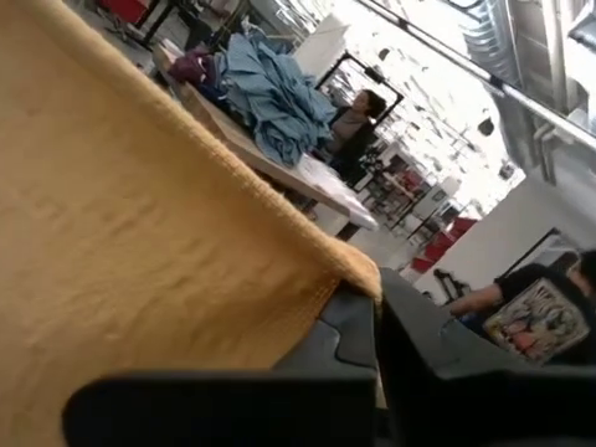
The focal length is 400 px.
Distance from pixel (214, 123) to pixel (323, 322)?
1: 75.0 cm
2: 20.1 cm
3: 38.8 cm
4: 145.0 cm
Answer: 4: 145.0 cm
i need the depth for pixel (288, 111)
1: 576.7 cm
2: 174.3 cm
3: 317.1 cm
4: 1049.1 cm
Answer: 2: 174.3 cm
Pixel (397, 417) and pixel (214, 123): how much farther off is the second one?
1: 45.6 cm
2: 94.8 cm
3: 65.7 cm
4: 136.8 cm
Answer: 4: 136.8 cm
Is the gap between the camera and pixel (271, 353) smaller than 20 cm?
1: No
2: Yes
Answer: 2: Yes
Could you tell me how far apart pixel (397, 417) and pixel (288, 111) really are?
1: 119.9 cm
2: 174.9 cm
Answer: 2: 174.9 cm
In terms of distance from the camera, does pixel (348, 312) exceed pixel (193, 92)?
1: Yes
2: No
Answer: 2: No
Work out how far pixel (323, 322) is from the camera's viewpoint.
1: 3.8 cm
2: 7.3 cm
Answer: 2: 7.3 cm
